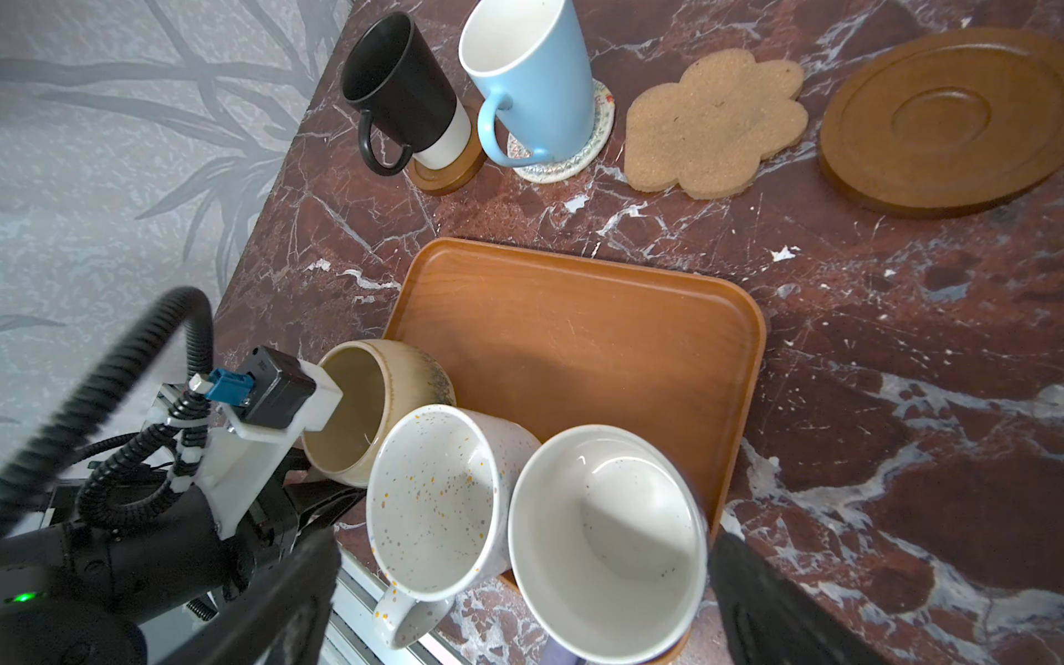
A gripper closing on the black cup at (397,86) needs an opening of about 8.1 cm.
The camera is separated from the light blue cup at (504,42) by 29.4 cm.
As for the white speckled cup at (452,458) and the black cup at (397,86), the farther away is the black cup.
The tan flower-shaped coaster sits 27.9 cm from the camera.
